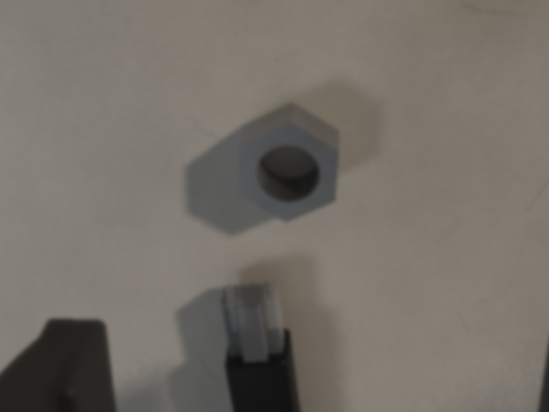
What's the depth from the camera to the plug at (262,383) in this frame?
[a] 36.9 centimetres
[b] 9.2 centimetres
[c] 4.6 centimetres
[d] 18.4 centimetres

[d] 18.4 centimetres

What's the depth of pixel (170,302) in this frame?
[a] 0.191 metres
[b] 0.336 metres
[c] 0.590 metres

[a] 0.191 metres

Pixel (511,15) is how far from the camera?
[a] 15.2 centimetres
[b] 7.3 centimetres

[a] 15.2 centimetres

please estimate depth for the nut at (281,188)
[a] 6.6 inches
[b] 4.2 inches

[a] 6.6 inches

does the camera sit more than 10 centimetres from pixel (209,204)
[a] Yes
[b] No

[a] Yes

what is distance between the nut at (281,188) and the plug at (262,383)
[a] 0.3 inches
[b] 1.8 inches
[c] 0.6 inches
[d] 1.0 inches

[b] 1.8 inches

